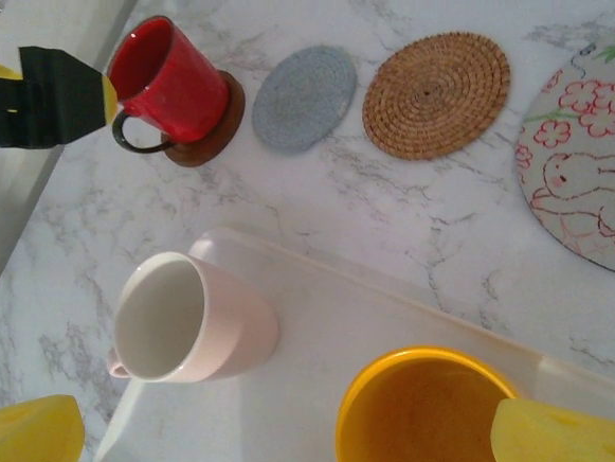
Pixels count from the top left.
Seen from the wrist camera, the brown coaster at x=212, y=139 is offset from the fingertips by 8 cm left.
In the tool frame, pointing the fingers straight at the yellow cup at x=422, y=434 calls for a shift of 8 cm right and 13 cm down.
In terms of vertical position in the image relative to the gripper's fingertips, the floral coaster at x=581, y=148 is further up.
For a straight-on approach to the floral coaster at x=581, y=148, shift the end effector 18 cm right and 3 cm up.
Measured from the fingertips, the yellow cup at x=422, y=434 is 19 cm away.
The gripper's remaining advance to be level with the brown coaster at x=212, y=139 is 36 cm.
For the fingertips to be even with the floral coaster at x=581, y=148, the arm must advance 19 cm.
